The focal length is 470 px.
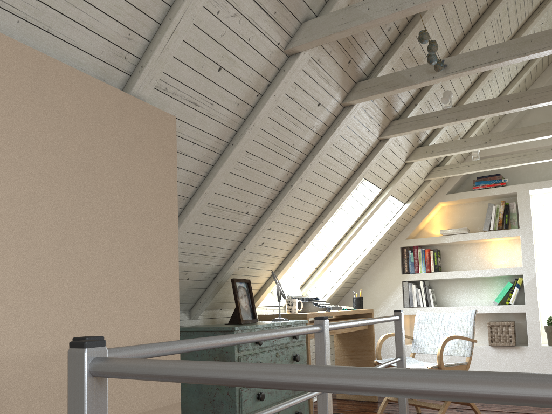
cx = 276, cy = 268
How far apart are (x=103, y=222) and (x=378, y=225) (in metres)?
3.16

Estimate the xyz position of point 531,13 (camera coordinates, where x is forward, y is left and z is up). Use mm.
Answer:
(3110, -1675, 1672)

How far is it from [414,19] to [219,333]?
1.81 m

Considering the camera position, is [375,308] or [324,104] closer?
[324,104]

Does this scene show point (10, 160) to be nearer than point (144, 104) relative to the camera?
Yes

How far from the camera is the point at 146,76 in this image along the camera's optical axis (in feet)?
5.01

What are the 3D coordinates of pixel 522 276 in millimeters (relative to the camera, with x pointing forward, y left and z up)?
(4217, -2194, -68)

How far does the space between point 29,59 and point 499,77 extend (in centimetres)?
335

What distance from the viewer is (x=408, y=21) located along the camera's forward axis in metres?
2.31

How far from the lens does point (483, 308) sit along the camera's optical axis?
418 cm

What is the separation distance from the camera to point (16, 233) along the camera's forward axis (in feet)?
3.78

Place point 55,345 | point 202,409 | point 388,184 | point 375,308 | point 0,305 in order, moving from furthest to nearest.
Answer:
point 375,308
point 388,184
point 202,409
point 55,345
point 0,305

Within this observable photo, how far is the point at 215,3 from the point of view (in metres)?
1.55

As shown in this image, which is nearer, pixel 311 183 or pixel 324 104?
pixel 324 104

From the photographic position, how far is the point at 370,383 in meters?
0.38

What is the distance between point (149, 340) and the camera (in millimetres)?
1503

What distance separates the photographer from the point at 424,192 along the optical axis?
13.8 ft

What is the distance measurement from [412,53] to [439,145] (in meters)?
0.96

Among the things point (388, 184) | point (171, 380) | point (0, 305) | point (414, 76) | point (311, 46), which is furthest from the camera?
point (388, 184)

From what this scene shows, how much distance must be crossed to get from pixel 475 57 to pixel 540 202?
2643 mm

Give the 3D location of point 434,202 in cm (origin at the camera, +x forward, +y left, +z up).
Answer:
(444, -148, 62)

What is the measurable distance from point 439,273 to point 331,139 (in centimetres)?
235

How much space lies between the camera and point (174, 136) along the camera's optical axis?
1.67 metres
